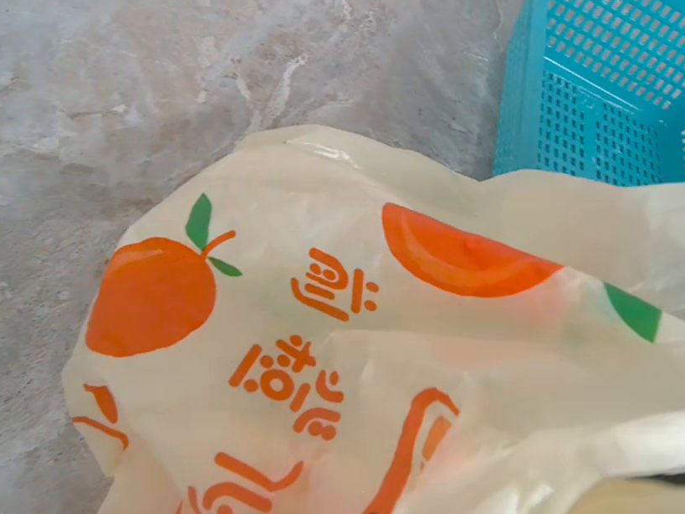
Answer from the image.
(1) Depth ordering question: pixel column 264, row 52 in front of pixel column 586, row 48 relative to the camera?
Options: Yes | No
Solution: Yes
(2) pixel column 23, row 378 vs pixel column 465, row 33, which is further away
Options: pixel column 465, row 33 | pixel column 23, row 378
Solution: pixel column 465, row 33
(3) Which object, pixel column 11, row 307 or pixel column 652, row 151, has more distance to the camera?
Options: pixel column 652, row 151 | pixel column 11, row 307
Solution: pixel column 652, row 151
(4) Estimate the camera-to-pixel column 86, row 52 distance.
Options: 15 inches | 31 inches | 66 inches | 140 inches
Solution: 15 inches
